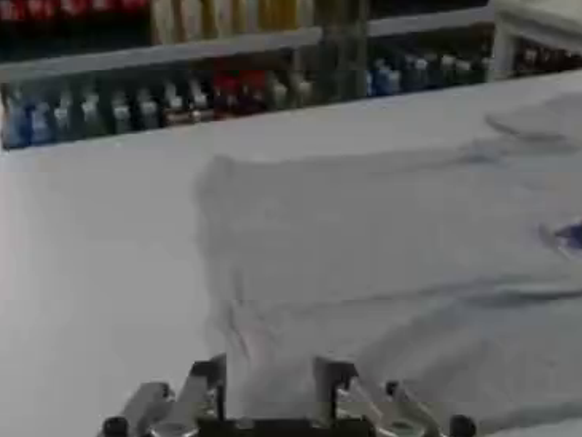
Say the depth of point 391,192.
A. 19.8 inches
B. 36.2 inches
A.
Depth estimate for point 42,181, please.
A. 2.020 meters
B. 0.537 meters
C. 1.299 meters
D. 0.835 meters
B.
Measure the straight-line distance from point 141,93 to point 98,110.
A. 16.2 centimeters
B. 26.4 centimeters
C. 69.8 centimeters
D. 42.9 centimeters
A.
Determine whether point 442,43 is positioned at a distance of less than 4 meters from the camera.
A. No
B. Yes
B.
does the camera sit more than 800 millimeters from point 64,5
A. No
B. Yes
B.
